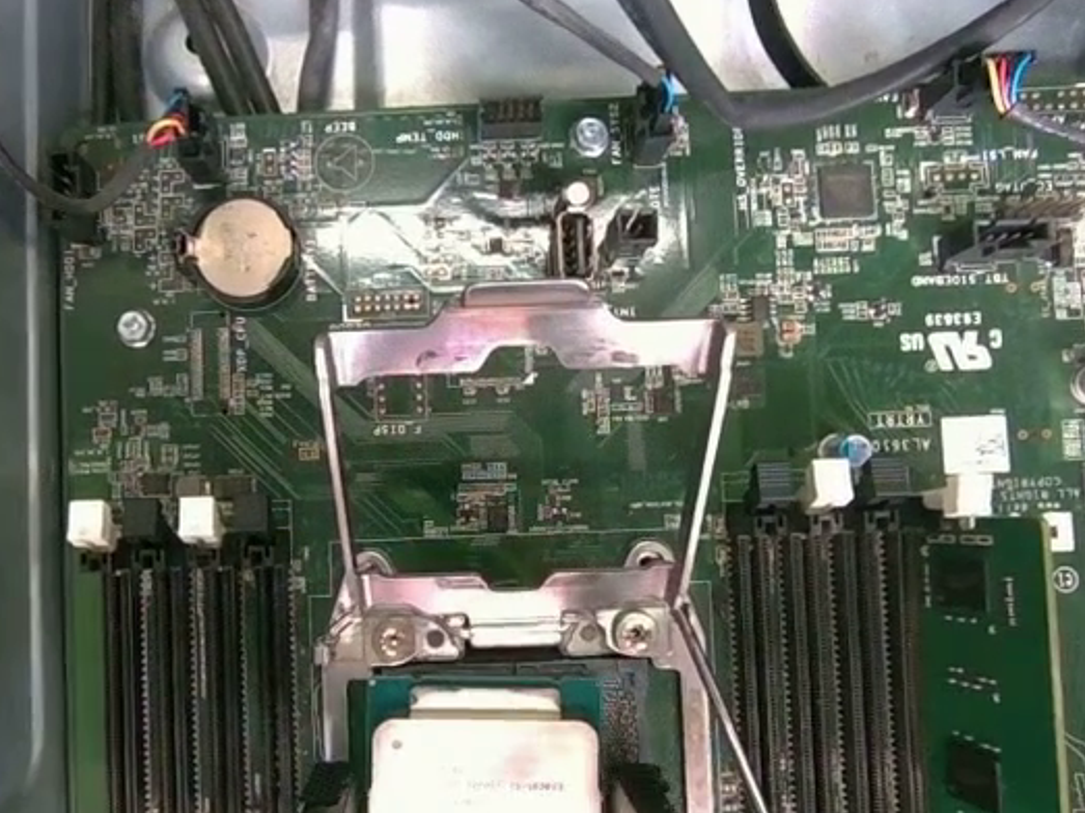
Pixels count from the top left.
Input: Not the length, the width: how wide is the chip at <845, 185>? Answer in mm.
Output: The chip at <845, 185> is approximately 11 mm in width.
